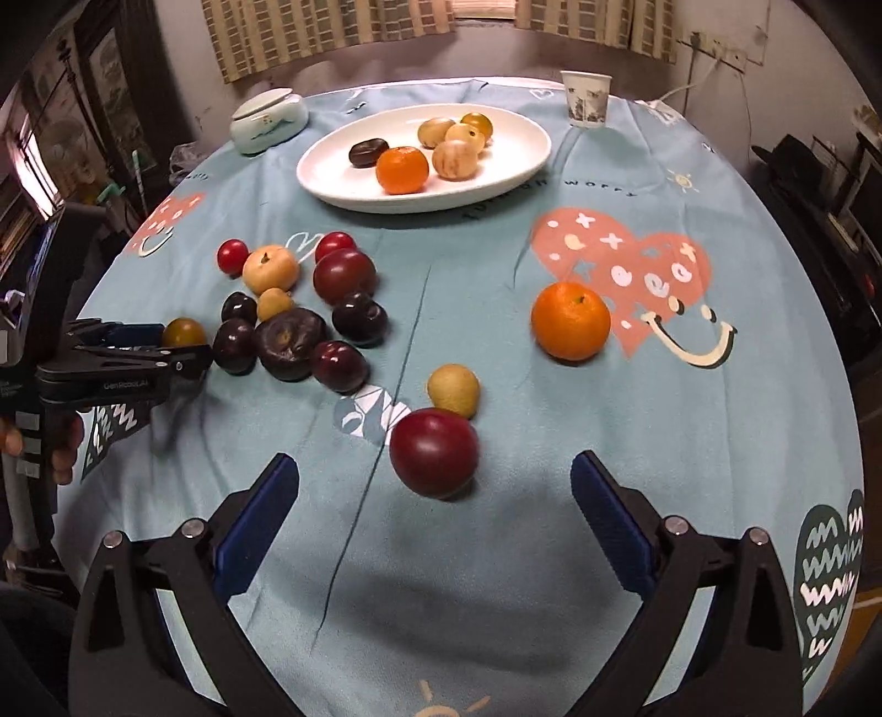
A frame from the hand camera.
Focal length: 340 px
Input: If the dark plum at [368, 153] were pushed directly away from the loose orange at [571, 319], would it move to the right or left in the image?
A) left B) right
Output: A
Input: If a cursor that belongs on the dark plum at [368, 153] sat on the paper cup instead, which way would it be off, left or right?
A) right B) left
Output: A
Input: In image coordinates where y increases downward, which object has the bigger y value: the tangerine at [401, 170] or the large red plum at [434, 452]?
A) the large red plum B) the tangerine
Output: A
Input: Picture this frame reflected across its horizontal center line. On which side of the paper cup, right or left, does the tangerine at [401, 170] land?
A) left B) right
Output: A
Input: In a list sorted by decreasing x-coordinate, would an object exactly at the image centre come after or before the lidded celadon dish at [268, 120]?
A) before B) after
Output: A
